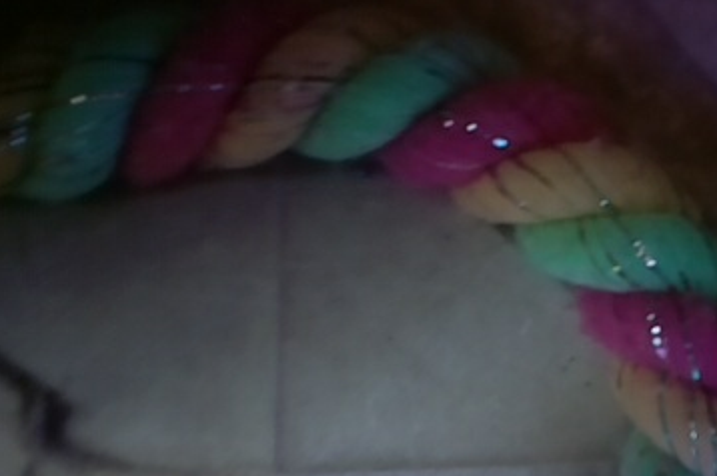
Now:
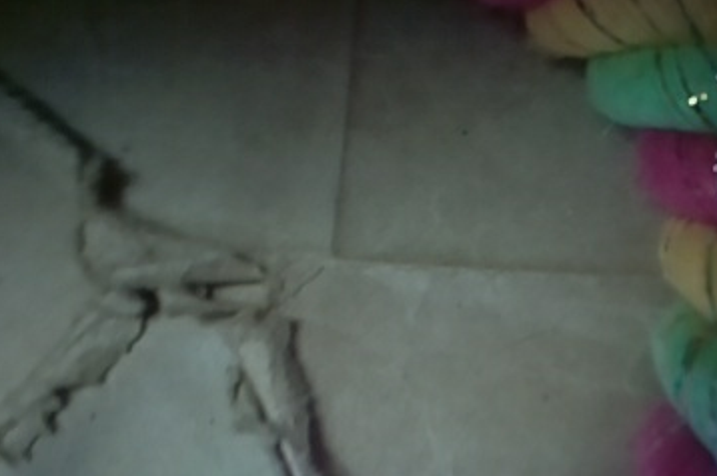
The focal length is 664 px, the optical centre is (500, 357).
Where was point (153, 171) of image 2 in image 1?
[94, 400]
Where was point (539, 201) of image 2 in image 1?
[467, 398]
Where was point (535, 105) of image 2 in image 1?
[455, 305]
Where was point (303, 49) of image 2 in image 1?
[230, 266]
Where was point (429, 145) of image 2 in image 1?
[359, 352]
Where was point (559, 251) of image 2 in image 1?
[491, 445]
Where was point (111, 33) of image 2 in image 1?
[40, 259]
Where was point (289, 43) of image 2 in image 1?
[216, 261]
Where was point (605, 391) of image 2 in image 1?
out of view
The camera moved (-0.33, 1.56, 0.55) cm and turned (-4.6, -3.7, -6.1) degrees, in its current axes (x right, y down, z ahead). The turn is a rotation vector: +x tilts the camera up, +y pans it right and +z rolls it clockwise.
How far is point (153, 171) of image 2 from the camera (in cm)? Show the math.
Match in image 1: (94, 400)
Lens distortion: too large to triangulate
Depth ≈ 7.7 cm
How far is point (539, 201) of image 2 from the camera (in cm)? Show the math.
Match in image 1: (467, 398)
Lens distortion: small
With the camera's turn undone = (467, 398) rotated by (4.6, 3.7, 6.1) degrees = (509, 343)
Disparity in y = 343 − 201 = 142 px
Pixels from centre = 343 − 357 = -14 px
Depth = (focal length × move down − pixels from centre × move ahead) ÷ disparity = (664 × 1.56 − (-14) × 0.55) ÷ 142 = (1035.84 − (-7.7)) ÷ 142 = 1043.54 ÷ 142 = 7.3 cm
